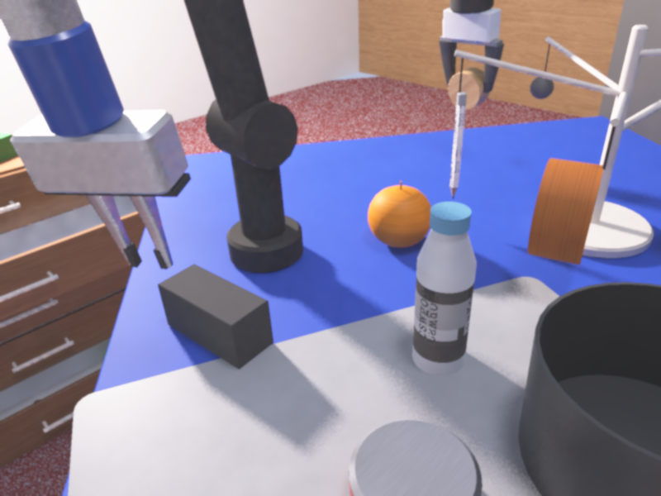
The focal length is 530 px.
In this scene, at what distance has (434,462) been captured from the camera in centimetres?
34.2

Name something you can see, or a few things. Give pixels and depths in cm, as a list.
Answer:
- pencil (458,141): 61.6 cm
- box (217,314): 45.8 cm
- cylinder (468,86): 76.6 cm

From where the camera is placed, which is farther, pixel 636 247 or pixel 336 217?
pixel 336 217

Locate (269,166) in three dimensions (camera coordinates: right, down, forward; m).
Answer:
(-0.063, -0.084, 0.543)

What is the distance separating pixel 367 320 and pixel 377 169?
0.376 metres

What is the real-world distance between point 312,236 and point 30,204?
94.8cm

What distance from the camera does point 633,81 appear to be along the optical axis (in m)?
0.549

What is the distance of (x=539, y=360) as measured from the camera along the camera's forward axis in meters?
0.333

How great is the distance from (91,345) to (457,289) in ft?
4.625

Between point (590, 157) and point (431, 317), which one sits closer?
point (431, 317)

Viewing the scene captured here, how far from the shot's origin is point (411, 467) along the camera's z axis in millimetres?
339

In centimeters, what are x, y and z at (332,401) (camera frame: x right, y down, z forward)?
(0.2, 12.6, 43.5)

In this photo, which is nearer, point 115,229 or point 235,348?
point 115,229

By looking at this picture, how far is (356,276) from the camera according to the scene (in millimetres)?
588

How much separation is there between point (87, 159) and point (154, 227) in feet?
0.231

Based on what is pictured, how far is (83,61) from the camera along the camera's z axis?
12.31 inches

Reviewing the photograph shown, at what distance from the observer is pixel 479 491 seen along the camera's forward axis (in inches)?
12.84

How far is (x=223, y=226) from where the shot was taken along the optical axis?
0.702 m
